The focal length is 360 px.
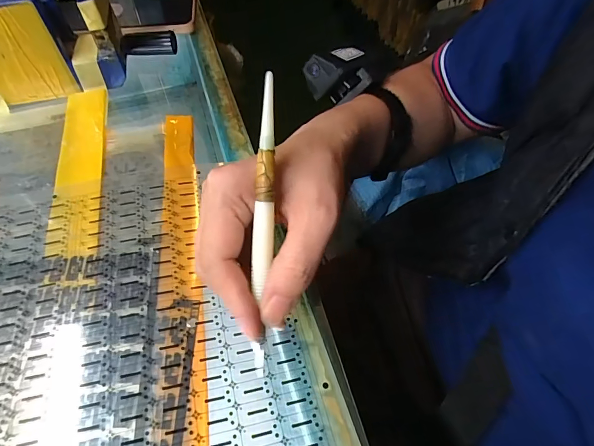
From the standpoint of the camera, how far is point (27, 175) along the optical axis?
250mm

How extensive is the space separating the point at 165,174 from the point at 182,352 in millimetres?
126

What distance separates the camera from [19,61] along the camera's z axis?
10.83 inches

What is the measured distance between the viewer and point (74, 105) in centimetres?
29.5

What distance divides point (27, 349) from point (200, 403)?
0.322 feet

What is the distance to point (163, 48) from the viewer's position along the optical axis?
340 millimetres

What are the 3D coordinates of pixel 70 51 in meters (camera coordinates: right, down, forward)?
(-0.200, -0.150, 0.299)

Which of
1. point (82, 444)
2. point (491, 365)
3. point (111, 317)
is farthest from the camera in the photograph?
point (491, 365)

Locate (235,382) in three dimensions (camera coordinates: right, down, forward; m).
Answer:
(-0.033, 0.083, 0.186)

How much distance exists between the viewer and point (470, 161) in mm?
508

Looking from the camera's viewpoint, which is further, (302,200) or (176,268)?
(176,268)

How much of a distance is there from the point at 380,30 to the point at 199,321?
154.5 cm

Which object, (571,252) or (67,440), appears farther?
(571,252)

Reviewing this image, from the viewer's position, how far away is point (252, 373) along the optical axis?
0.190m

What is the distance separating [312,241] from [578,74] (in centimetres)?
16.9

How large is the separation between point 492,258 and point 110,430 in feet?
0.818

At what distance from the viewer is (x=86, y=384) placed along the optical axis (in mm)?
173

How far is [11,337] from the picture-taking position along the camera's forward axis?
183 millimetres

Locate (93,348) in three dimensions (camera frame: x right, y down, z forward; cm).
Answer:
(-10.9, 6.7, 18.2)

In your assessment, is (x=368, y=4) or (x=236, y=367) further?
(x=368, y=4)

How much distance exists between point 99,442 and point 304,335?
0.114m

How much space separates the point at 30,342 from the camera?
182mm

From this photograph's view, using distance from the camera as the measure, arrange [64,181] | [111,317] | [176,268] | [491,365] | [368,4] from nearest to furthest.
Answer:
[111,317] < [176,268] < [64,181] < [491,365] < [368,4]
